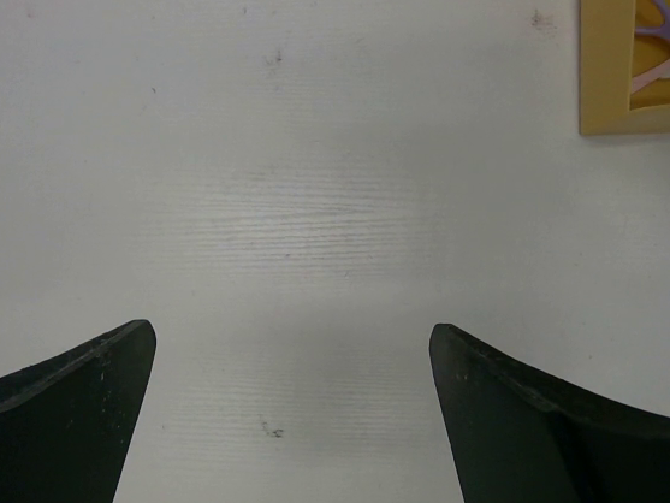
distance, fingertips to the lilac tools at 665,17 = 0.38 m
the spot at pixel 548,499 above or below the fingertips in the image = below
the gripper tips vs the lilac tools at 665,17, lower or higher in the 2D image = lower
